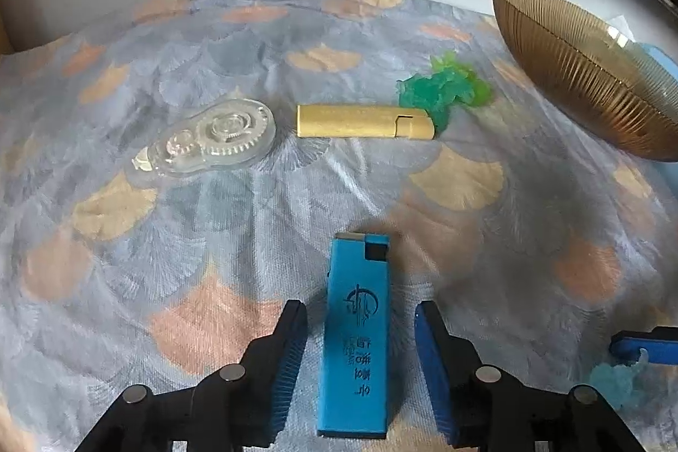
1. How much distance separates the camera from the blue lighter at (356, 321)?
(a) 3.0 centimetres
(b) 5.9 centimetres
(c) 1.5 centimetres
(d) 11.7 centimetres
d
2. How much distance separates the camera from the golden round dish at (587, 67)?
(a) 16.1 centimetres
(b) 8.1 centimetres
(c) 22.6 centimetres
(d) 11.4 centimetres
a
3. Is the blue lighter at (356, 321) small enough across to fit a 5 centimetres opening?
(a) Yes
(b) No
a
